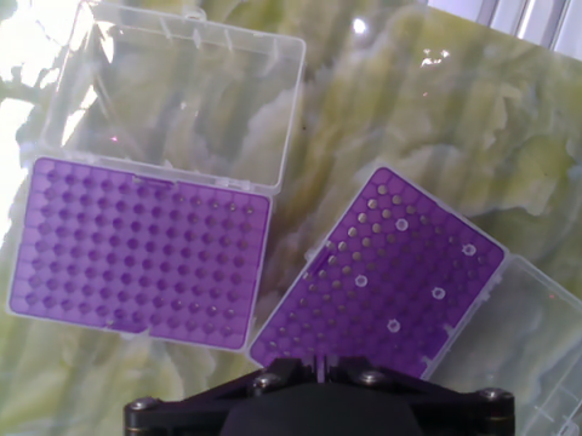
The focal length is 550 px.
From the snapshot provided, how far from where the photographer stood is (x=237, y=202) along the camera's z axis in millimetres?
280

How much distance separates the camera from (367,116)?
31.9 centimetres

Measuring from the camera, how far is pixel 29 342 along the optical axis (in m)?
0.332

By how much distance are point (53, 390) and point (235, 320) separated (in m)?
0.130

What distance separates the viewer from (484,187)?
316 millimetres

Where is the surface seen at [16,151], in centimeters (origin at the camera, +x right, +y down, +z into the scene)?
(-15.8, -3.8, 33.0)

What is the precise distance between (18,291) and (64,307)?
0.079 ft

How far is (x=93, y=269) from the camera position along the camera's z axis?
0.929 ft

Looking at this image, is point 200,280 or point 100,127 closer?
point 200,280

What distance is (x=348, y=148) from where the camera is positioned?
0.320 metres

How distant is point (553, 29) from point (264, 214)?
0.670 feet

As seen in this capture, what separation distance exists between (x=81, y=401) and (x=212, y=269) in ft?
0.411

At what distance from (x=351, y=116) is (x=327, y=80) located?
0.99 inches

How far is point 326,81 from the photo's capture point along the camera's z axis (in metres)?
0.320

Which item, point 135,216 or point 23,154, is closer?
point 135,216

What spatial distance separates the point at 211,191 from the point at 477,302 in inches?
5.78

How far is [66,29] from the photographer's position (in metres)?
0.327

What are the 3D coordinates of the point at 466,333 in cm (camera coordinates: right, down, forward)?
(10.3, 6.8, 31.7)

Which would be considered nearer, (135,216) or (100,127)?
(135,216)

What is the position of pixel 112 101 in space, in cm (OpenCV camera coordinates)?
(-10.3, -6.8, 32.6)

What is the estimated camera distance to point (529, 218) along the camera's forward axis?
315mm
